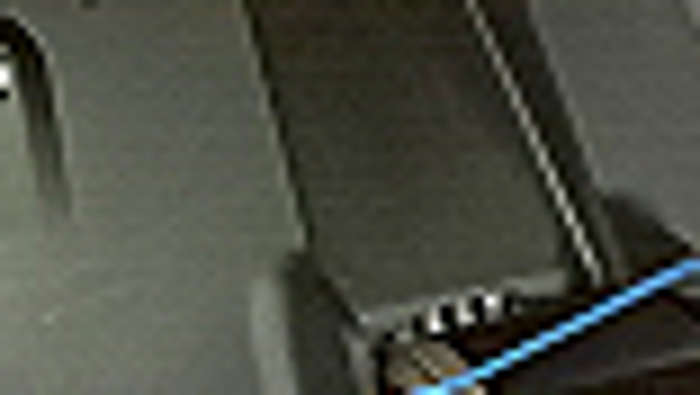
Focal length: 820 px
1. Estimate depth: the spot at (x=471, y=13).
58.0 centimetres.
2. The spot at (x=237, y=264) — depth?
42.9 centimetres.
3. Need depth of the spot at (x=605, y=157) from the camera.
53.6 centimetres.
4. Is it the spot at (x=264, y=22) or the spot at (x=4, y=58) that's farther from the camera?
The spot at (x=264, y=22).
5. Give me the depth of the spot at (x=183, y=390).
40.2 centimetres.
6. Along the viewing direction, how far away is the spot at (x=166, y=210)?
42.8 centimetres.
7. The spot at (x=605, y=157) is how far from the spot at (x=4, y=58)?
36.8 centimetres.
